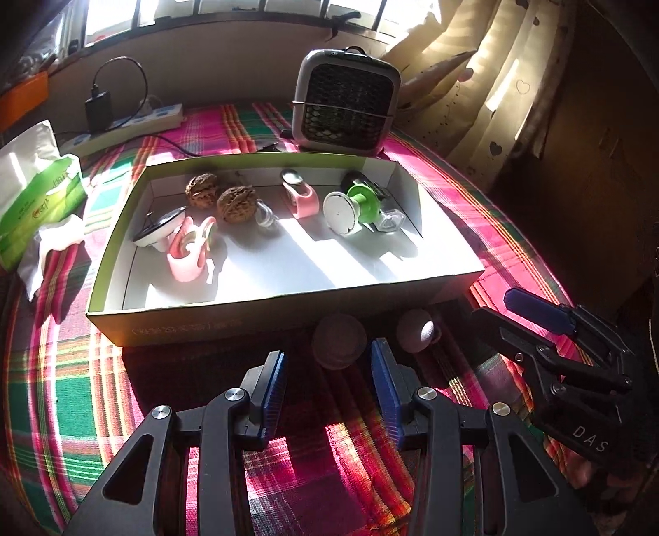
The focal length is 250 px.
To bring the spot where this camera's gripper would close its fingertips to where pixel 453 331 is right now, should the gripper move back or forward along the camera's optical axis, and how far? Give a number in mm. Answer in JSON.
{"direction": "forward", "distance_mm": 32}

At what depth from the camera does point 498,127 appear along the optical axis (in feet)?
1.887

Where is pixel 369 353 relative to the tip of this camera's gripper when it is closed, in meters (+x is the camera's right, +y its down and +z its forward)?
(0.023, 0.007, 0.010)

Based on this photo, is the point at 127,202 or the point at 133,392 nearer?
the point at 133,392

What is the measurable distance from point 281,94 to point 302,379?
22.67 inches

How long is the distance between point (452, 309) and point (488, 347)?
0.043 m

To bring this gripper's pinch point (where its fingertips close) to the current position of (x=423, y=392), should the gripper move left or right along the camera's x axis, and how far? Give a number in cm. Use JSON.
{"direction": "right", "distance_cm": 3.2}

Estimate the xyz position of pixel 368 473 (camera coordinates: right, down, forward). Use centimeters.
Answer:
(2.0, 9.6, 9.9)

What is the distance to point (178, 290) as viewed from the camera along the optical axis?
0.443 feet

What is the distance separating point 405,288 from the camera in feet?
0.449

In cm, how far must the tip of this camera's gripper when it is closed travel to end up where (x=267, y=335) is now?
3.4

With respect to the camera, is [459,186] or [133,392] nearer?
[133,392]

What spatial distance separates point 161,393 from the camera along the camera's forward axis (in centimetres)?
10.0

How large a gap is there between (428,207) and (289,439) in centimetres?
19.9

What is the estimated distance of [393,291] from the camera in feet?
0.446

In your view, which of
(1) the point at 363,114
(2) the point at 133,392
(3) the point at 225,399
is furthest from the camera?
(1) the point at 363,114

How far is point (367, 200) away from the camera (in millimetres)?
188

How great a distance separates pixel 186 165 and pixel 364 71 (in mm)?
203

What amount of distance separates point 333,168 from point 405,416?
212 mm

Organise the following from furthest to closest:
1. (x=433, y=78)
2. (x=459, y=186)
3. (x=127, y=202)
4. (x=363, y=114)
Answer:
1. (x=433, y=78)
2. (x=459, y=186)
3. (x=363, y=114)
4. (x=127, y=202)

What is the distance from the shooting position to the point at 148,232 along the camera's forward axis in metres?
0.127

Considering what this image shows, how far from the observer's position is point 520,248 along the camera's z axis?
0.263 m

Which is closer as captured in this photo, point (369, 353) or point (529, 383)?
point (529, 383)

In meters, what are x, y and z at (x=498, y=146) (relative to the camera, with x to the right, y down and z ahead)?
(0.566, -0.448, 0.618)

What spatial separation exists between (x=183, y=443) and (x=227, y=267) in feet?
0.370

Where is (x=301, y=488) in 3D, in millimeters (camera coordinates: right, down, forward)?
(-13, 97, 89)

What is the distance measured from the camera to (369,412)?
0.392 feet
